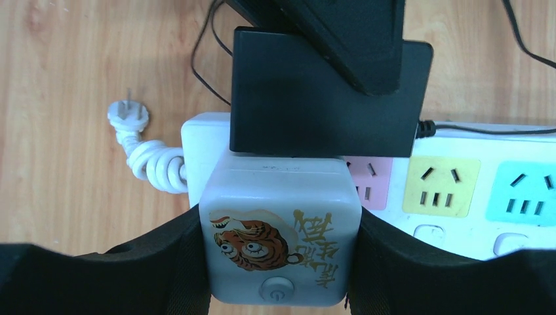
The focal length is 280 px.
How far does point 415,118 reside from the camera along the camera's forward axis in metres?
0.107

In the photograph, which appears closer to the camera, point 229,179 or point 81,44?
point 229,179

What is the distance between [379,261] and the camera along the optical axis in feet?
0.257

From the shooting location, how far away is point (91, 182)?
27.1 cm

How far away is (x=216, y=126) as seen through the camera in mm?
156

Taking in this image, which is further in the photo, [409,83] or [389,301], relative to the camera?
[409,83]

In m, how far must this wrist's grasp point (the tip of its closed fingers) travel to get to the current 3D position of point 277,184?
0.054

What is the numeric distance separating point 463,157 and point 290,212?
10.4 cm

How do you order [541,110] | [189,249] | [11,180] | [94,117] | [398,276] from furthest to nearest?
1. [11,180]
2. [94,117]
3. [541,110]
4. [189,249]
5. [398,276]

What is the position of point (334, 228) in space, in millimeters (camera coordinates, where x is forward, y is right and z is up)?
(96, 17, -23)

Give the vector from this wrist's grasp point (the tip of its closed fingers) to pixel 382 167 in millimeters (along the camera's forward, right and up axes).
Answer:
(0, 53, 15)

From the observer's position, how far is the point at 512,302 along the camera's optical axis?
37 millimetres

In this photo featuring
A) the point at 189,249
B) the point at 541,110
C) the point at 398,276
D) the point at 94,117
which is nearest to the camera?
the point at 398,276

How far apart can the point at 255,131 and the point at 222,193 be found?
28mm

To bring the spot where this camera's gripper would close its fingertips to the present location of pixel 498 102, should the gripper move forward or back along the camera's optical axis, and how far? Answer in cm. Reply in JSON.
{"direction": "forward", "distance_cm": 3.8}

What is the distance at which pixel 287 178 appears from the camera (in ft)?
0.328

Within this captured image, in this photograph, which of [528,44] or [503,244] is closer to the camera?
[503,244]

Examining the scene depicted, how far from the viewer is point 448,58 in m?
0.196

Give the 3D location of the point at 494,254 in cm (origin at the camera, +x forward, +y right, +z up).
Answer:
(15.1, 11.4, -5.1)

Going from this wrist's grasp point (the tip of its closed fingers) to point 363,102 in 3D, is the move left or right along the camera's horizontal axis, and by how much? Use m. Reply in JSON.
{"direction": "right", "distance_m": 0.031}

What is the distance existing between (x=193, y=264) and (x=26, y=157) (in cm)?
31.7

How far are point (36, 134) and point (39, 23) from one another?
0.379 ft

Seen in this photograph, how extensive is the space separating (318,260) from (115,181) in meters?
0.237

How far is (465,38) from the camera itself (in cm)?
19.3

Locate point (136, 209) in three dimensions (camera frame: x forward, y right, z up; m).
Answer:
(0.257, -0.134, -0.045)

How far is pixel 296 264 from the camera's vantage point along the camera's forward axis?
101 millimetres
